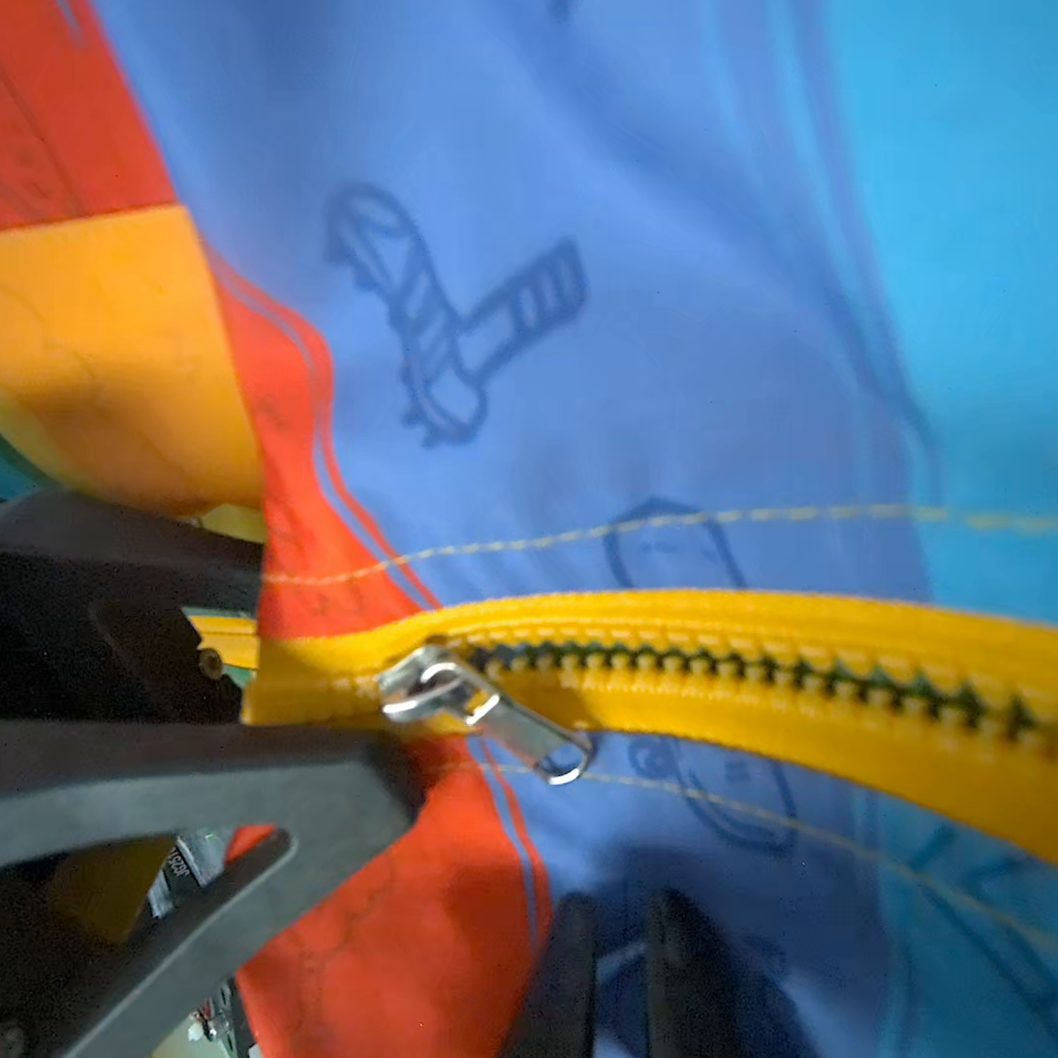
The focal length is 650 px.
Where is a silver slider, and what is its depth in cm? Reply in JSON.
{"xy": [442, 691], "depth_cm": 9.0}
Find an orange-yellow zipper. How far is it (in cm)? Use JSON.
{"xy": [886, 691], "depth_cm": 6.4}
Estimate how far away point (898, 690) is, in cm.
6.4
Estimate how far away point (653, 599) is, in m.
0.075
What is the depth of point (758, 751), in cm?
7.2
